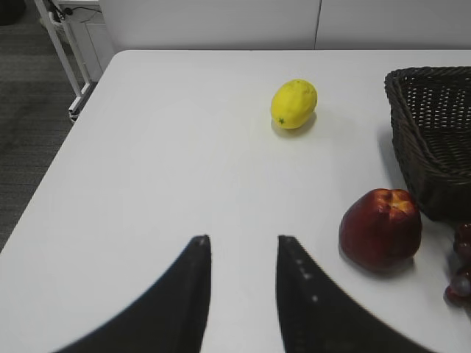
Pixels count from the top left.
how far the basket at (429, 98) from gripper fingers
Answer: 43.2 cm
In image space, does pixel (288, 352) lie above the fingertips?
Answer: no
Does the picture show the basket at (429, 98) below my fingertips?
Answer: no
